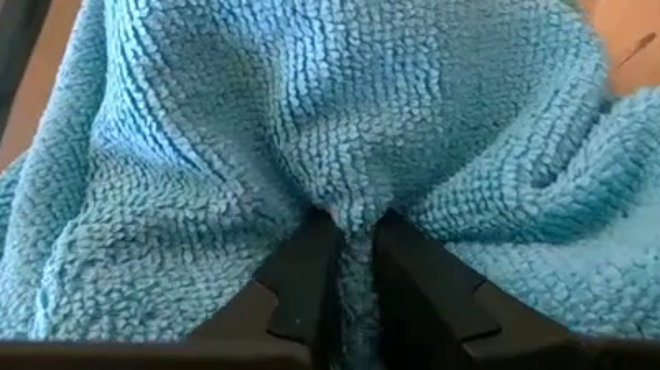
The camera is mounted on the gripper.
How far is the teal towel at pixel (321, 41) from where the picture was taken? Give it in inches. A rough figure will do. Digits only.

4

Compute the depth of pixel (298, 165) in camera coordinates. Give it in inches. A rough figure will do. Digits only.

4

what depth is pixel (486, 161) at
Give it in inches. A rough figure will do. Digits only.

4

